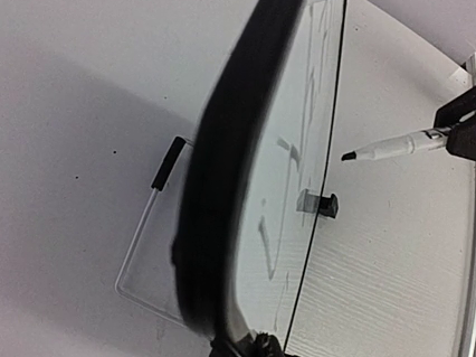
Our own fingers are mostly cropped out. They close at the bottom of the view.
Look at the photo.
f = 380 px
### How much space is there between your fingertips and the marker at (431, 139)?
approximately 12.7 centimeters

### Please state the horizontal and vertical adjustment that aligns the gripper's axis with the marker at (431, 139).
right: 8.6 centimeters; up: 2.2 centimeters

